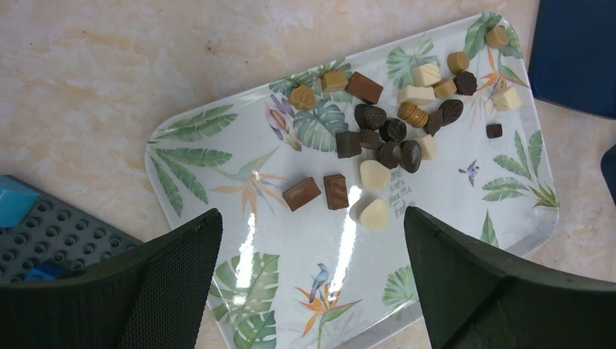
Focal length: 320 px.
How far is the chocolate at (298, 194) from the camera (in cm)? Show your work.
Actual span ≈ 3.4 cm
Opposite edges: (286, 202), (316, 185)
Span in the image = √((316 - 286)² + (202 - 185)²) = 34 px
Distance from the camera = focal length · actual span / span in the image = 320 · 3.4 / 34 = 32.0 cm
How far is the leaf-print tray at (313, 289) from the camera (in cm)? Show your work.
Actual span ≈ 30.8 cm
Opposite edges: (319, 67), (407, 325)
Span in the image = √((407 - 319)² + (325 - 67)²) = 273 px
Distance from the camera = focal length · actual span / span in the image = 320 · 30.8 / 273 = 36.1 cm
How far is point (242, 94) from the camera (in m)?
0.299
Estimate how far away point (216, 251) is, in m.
0.140
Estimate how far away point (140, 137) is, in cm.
29.3
